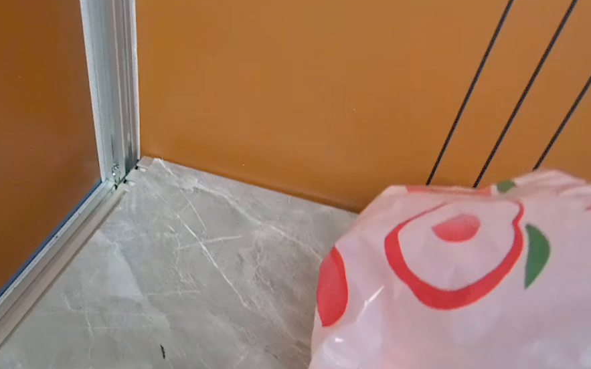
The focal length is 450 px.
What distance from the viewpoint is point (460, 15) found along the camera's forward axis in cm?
43.2

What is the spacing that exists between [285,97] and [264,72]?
1.26 inches

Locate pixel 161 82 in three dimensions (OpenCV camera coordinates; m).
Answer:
(-0.152, -0.108, 0.505)

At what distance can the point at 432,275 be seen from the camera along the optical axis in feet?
0.787

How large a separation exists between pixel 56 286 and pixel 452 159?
1.265 ft

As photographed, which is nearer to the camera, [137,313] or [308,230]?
[137,313]

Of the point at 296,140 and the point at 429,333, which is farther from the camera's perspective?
the point at 296,140

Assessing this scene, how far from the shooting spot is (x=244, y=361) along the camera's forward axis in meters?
0.339

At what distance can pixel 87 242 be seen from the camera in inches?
15.80

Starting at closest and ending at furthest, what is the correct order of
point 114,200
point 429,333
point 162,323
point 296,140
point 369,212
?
point 429,333
point 369,212
point 162,323
point 114,200
point 296,140

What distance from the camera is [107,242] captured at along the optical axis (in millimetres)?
405

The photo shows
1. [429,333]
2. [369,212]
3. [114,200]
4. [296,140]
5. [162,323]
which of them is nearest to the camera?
[429,333]

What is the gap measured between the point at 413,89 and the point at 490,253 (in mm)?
263

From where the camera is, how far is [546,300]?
20.1 centimetres

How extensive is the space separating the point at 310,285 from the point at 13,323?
0.261 m

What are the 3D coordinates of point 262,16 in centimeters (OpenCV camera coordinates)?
(-3.7, -14.5, 45.3)

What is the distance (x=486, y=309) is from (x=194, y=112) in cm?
37.8

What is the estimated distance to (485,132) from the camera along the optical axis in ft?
1.558

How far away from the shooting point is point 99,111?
0.490m

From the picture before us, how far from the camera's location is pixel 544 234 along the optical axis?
0.219 metres

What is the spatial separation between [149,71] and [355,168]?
0.801 feet

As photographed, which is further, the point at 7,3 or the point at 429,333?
the point at 7,3

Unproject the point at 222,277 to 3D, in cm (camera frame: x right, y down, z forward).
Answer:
(-6.6, 7.9, 40.1)
